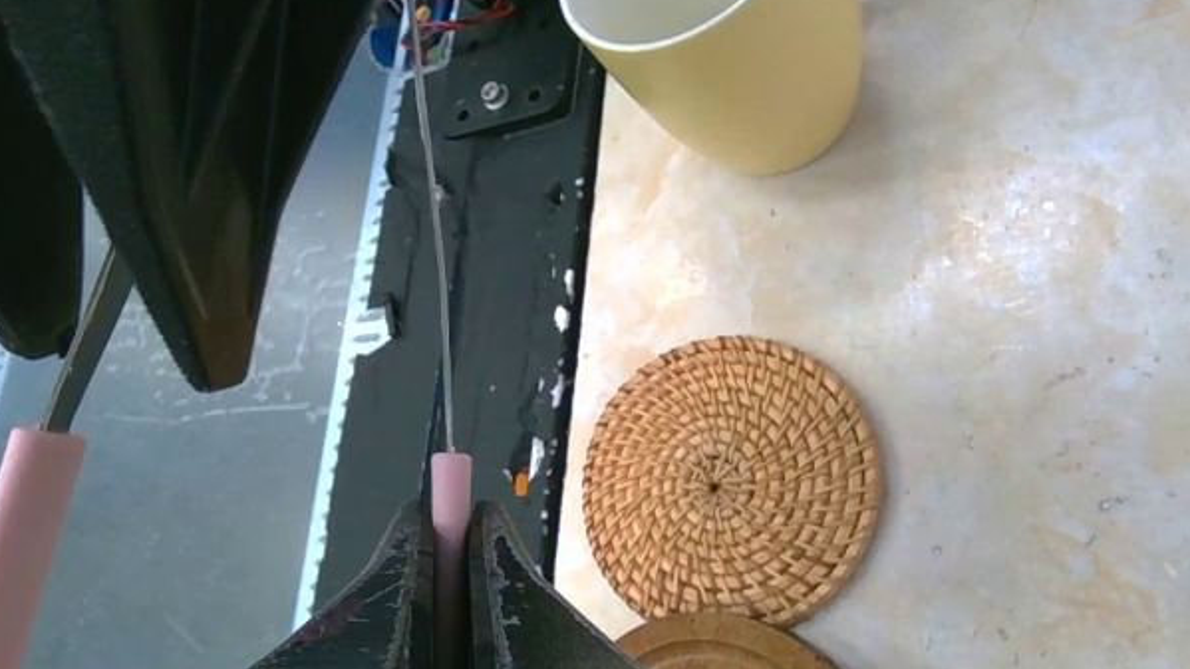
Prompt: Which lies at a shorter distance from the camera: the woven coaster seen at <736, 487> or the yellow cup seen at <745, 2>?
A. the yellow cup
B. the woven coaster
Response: A.

